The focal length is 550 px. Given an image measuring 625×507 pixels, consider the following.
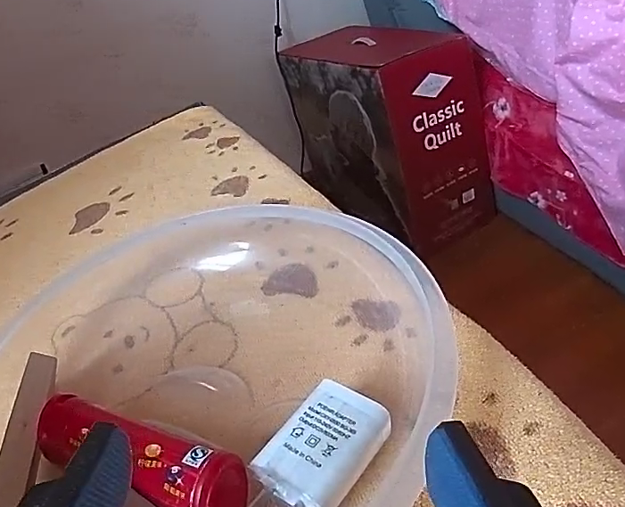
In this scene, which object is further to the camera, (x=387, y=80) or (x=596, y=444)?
(x=387, y=80)

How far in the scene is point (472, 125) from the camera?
1.304 m

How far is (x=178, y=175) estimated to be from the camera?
43.8cm

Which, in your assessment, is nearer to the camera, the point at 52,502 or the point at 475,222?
the point at 52,502

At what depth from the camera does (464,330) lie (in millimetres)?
230

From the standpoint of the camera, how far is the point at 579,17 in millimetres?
887

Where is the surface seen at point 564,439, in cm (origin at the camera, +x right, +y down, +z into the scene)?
(9.1, 6.5, 17.3)

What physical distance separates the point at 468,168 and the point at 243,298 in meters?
1.171

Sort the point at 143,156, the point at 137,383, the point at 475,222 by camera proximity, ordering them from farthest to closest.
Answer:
the point at 475,222 → the point at 143,156 → the point at 137,383

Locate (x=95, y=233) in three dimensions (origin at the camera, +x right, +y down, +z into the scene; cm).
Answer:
(-16.4, -1.7, 39.4)

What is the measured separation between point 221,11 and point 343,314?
57.66 inches

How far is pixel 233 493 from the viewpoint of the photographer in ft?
0.542

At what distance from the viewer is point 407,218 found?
1331 mm

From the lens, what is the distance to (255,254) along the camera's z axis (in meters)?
0.311

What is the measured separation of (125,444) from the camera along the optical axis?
0.109 m

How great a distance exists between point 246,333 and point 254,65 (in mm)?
1466

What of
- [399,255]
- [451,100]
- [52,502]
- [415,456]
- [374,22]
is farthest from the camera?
[374,22]

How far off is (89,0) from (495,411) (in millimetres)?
1544

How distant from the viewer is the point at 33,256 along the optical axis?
39.2 cm

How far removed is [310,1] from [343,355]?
61.59 inches

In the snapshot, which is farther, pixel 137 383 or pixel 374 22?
pixel 374 22

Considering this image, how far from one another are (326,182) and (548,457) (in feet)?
4.888

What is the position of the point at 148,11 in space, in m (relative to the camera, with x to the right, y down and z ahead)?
(-0.457, -0.699, 1.412)
